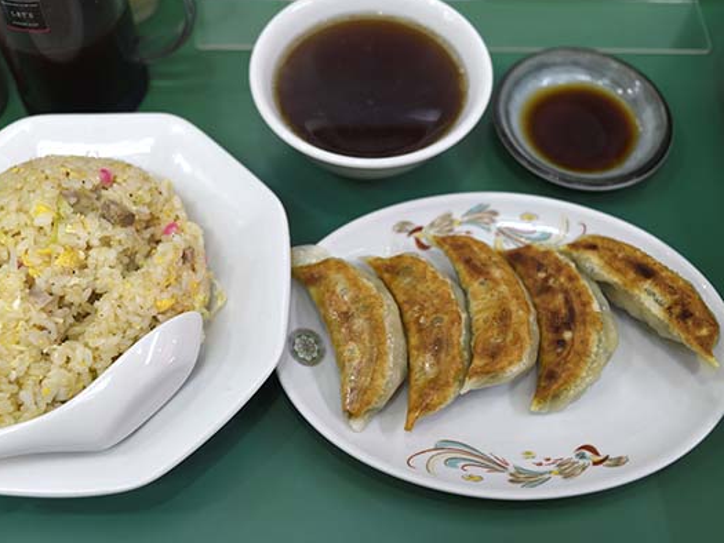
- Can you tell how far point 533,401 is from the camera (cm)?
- Roughly 59.8 cm from the viewpoint.
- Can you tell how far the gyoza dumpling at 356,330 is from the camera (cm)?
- Roughly 60.8 cm from the viewpoint.
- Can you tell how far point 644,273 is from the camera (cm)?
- Roughly 61.7 cm from the viewpoint.
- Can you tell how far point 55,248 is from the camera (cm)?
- Roughly 57.1 cm from the viewpoint.
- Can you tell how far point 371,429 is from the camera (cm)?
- Roughly 59.6 cm from the viewpoint.
